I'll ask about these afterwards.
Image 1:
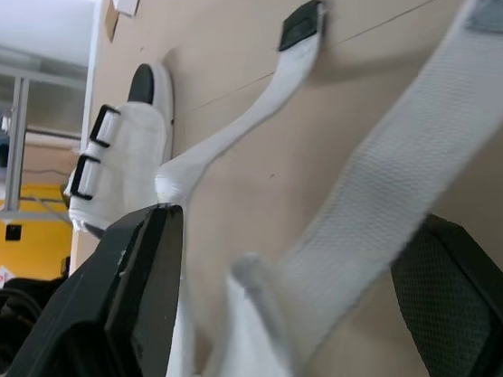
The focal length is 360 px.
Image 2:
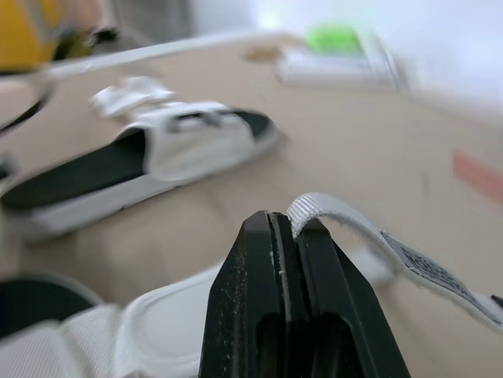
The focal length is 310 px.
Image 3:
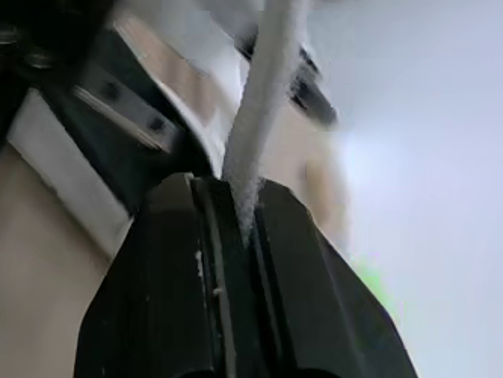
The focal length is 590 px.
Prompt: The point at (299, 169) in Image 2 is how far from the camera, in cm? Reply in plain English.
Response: Close to 30.4 cm.

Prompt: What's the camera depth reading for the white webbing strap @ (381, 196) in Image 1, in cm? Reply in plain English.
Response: It's 8.2 cm away.

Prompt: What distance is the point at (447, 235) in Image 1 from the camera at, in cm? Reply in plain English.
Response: Maybe 7.4 cm.

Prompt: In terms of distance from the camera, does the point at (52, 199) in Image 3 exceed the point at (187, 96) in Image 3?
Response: No

